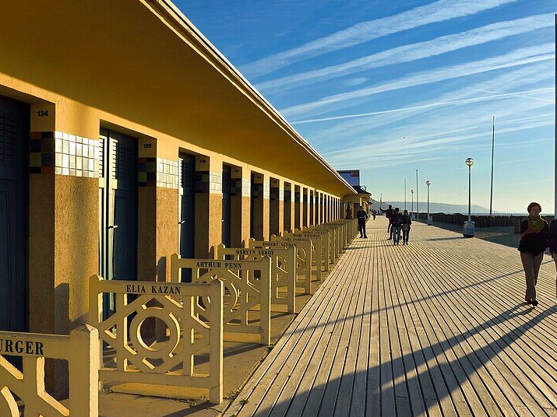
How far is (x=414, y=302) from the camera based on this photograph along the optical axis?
9.44 m

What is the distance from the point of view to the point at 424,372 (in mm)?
5275

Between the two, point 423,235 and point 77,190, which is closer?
point 77,190

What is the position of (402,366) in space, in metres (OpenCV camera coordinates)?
(1.21, 1.56, 5.47)

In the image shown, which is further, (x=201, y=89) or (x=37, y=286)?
(x=201, y=89)

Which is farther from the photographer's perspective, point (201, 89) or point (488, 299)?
point (488, 299)

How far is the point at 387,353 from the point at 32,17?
4.65 m

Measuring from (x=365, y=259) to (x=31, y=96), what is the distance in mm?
13943

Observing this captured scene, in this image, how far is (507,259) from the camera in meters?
17.9

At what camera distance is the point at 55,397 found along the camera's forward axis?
4326 millimetres

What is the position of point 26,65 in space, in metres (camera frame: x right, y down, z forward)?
(-1.99, -1.13, 4.16)

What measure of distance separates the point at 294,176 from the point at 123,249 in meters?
13.6

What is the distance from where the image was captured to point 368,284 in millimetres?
11447

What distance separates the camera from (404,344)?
6.37 metres

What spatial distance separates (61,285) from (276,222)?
11.8m

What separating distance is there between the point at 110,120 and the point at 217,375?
9.71ft

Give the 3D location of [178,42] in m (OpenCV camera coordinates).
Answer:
(-0.86, -1.41, 4.61)

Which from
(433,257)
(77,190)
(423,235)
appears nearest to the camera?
(77,190)

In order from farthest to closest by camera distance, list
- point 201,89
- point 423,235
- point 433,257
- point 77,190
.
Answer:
point 423,235
point 433,257
point 201,89
point 77,190

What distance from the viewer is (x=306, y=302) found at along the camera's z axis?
9.16 metres

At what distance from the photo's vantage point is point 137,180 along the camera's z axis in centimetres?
683

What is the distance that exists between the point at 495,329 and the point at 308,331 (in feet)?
8.12

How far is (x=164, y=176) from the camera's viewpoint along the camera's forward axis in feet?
23.6
